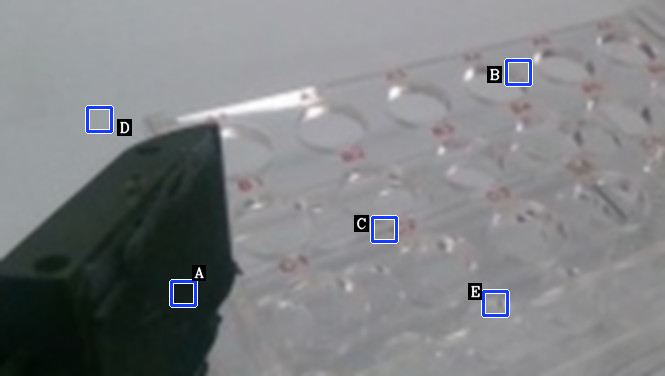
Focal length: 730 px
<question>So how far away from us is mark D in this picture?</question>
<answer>The camera is 28.3 centimetres from mark D.</answer>
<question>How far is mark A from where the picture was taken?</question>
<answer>The depth is 8.3 centimetres.</answer>
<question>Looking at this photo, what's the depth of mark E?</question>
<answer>Around 14.4 centimetres.</answer>
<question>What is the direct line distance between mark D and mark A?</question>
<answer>Around 21.5 centimetres.</answer>
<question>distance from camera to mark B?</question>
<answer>Approximately 19.6 centimetres.</answer>
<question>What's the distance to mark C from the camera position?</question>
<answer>The camera is 15.5 centimetres from mark C.</answer>
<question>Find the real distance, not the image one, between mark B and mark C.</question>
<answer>Estimated: 7.0 centimetres.</answer>
